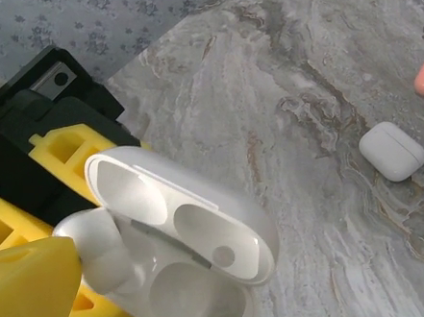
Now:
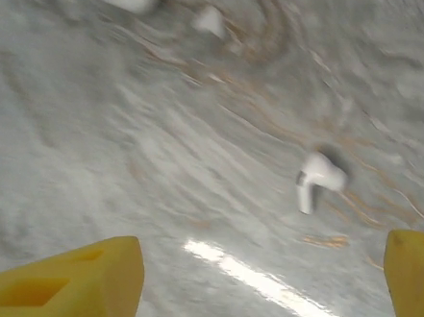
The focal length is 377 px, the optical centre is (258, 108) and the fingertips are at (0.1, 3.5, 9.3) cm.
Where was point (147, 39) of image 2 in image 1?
[384, 199]
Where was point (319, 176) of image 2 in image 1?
out of view
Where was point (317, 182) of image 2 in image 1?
out of view
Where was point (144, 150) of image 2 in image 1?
[349, 276]
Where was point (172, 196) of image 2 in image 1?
out of view
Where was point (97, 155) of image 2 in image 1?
[304, 255]
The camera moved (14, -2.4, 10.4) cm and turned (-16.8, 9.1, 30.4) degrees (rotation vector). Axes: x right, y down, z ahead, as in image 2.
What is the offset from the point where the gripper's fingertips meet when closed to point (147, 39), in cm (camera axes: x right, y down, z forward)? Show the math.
In image 1: (384, 199)
Lens distortion: small
Without the rotation = (384, 199) rotated by (16.8, -9.1, -30.4) degrees = (321, 33)
Parallax in x = 321 - 147 = 174 px
Pixels from centre = 321 - 258 = 63 px
Depth = (focal length * move right - pixels from centre * move ahead) / parallax = (377 * 14 - 63 * 10.4) / 174 = (5278 - 655.2) / 174 = 4622.8 / 174 = 26.6 cm
Right of the camera = (x - centre x) * depth / focal length = (147 - 258) * 26.6 / 377 = -7.8 cm
Down from the camera = (y - centre y) * depth / focal length = (39 - 108) * 26.6 / 377 = -4.9 cm
From the fingertips = (right, down, depth) - fingertips = (-7.8, -4.9, 26.6) - (0.1, 3.5, 9.3) = (-7.9, -8.4, 17.3) cm
Between the fingers? no
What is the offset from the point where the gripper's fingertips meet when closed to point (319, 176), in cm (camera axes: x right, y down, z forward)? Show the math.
In image 1: out of view, so can't triangulate
Depth by eye ~ 18.7 cm
Right of the camera = (x - centre x) * depth / focal length = (319 - 258) * 18.7 / 377 = 3.0 cm
Down from the camera = (y - centre y) * depth / focal length = (176 - 108) * 18.7 / 377 = 3.4 cm
From the fingertips = (right, down, depth) - fingertips = (3.0, 3.4, 18.7) - (0.1, 3.5, 9.3) = (2.9, -0.1, 9.4) cm
Between the fingers? no
